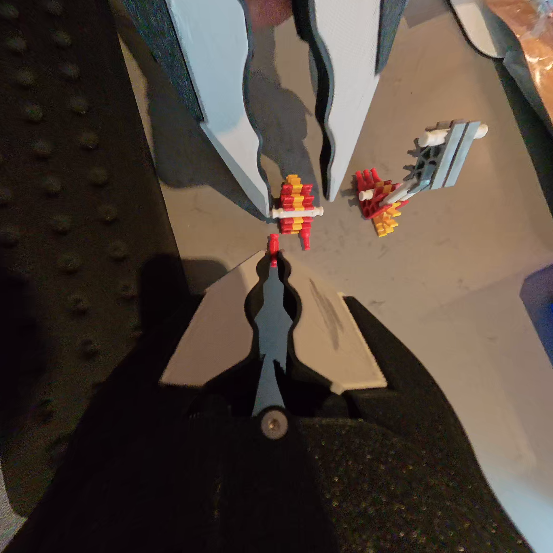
Prompt: Give me the depth of the surface at (140,539).
Response: 37 millimeters

Prompt: Give me the depth of the surface at (220,211).
Response: 157 millimeters

Prompt: Give me the depth of the surface at (431,317).
Response: 169 millimeters

Prompt: Give me the depth of the surface at (74,121).
Response: 130 millimeters

Prompt: Give me the depth of the surface at (367,158).
Response: 181 millimeters

Prompt: Give me the depth of the surface at (280,453).
Response: 47 millimeters

Prompt: At what distance from the camera does the surface at (167,87) appear?
Response: 163 millimeters

